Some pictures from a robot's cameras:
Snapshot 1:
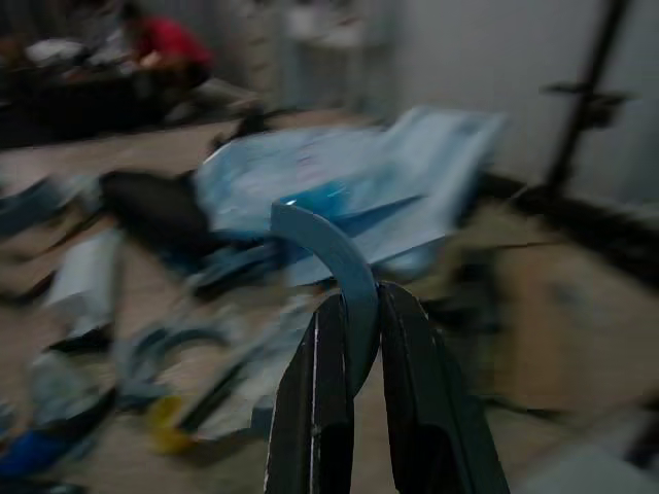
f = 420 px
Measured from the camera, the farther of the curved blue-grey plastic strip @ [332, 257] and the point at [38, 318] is the point at [38, 318].
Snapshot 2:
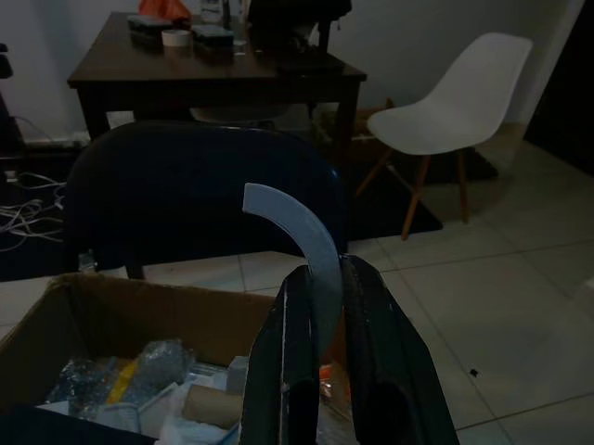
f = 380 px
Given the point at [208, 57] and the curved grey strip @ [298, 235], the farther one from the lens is the point at [208, 57].
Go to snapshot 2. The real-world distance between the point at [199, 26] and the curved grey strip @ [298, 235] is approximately 1217 mm.
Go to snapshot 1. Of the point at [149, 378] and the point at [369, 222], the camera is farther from the point at [369, 222].
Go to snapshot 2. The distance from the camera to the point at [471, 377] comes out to 1017 mm.
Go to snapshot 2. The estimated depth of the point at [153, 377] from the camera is 499 mm.
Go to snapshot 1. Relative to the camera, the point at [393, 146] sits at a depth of 399 mm.
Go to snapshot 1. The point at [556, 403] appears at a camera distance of 261 mm.
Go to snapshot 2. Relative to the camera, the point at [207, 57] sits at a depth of 983 mm.
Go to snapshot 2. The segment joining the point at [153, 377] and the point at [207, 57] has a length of 787 mm.
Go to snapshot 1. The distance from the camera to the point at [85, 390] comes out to 251 mm.
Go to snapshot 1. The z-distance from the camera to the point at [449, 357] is 79 mm.
